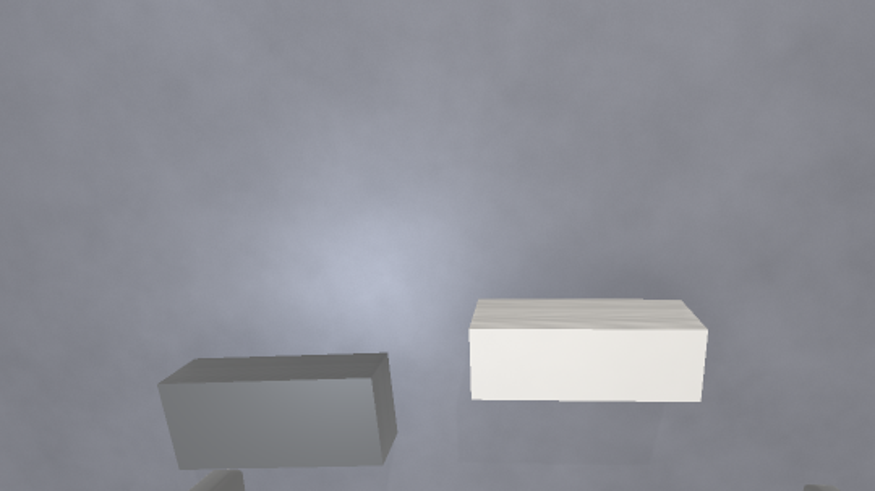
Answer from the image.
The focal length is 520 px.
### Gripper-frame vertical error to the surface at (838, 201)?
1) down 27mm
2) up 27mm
2

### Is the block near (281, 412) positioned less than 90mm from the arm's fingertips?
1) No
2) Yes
1

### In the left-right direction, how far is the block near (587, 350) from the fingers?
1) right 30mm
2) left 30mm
1

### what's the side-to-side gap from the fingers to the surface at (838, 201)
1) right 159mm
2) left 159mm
1

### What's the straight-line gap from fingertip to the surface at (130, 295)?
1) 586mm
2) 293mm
2

